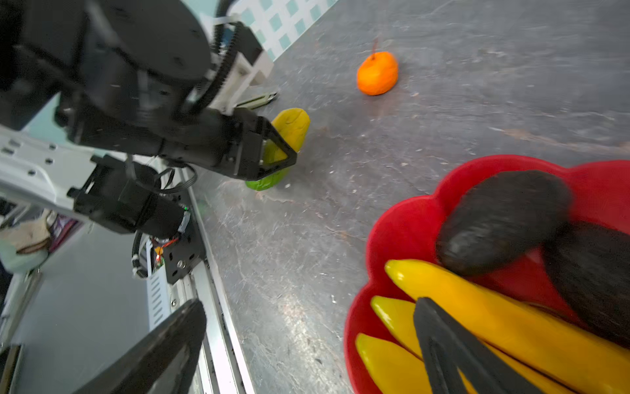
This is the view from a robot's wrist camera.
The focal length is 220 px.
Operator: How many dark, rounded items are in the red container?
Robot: There are two dark, rounded items in it.
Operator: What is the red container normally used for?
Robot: Holding or serving food
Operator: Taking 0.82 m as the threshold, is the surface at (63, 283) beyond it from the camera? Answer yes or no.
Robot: No.
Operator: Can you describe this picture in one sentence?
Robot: A robot arm's gripper holds a yellow and green object over a grey tabletop, with a small orange fruit nearby and a red scalloped bowl of yellow and dark produce in front.
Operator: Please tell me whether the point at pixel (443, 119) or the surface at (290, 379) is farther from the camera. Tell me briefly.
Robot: I think the point at pixel (443, 119).
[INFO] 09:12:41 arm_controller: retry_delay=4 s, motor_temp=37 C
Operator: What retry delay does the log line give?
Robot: The retry delay is 4 s.
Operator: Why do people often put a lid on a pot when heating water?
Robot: A lid keeps the heat in, so the water boils faster.
